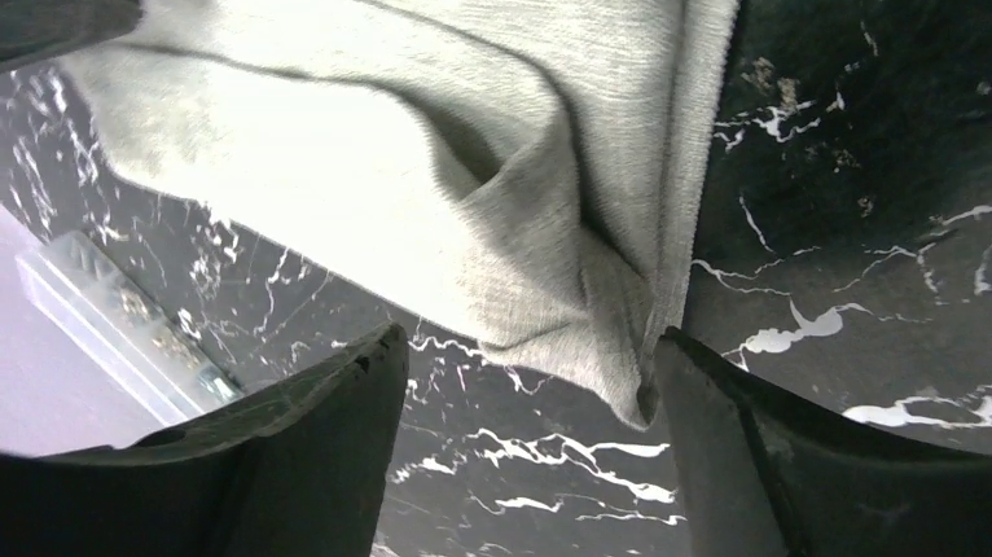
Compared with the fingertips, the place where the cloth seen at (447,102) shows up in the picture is higher.
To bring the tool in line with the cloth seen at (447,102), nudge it left.
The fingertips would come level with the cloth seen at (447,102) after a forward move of 4.3 centimetres.
